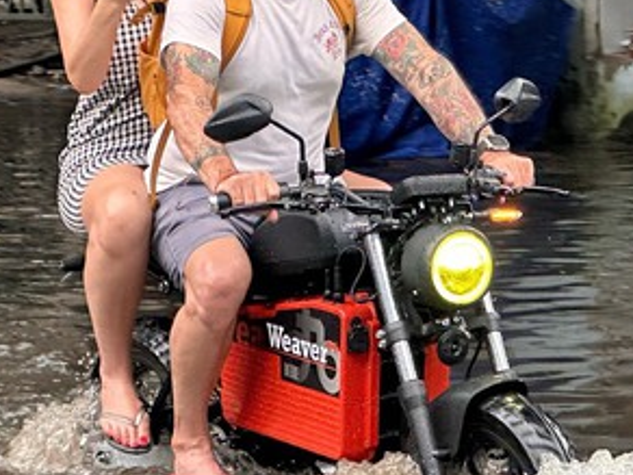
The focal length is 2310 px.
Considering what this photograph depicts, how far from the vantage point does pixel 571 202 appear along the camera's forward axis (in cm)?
1173

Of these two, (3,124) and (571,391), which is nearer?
(571,391)

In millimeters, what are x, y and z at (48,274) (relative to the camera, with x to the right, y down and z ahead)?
(-1131, 156, 9902)

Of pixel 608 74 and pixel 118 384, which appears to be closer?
pixel 118 384

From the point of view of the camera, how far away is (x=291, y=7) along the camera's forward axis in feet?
18.9

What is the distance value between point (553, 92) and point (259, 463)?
8.97 metres

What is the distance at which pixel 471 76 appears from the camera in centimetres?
1434

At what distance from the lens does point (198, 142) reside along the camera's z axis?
550cm

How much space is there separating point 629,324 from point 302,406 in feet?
9.69

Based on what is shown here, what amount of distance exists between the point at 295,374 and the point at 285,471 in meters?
0.52

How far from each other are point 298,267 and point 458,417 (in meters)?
0.57

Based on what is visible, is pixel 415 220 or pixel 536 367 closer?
pixel 415 220

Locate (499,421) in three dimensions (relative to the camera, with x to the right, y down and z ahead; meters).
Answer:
(0.41, 0.41, 5.16)

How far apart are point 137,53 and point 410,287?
4.58ft

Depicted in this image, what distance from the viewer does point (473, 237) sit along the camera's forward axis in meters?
5.25

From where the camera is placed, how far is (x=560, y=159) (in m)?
13.8

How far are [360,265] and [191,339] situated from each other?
17.6 inches

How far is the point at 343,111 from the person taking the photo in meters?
13.9

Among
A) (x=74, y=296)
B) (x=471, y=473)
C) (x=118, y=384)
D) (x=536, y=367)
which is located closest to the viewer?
(x=471, y=473)

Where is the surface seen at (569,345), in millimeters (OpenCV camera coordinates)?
(877, 377, 7997)

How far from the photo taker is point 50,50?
2059 cm

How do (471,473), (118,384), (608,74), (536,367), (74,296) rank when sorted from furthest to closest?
(608,74), (74,296), (536,367), (118,384), (471,473)

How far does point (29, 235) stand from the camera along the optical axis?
36.4 feet
